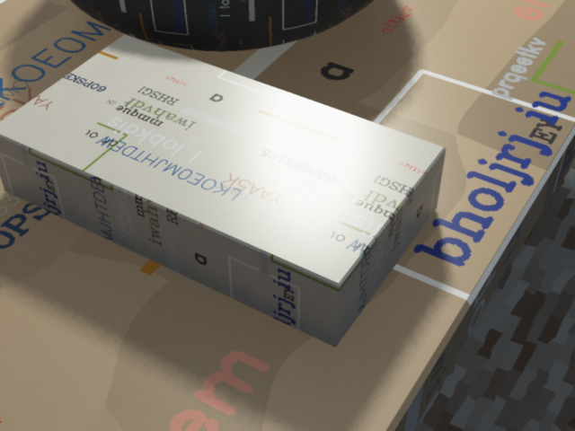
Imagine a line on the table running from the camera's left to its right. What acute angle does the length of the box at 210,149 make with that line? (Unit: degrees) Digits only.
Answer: 32
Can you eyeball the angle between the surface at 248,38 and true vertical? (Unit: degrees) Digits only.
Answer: 31
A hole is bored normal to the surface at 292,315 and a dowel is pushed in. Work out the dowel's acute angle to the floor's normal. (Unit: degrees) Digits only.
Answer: 90
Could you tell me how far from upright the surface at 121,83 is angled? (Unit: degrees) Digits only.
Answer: 90
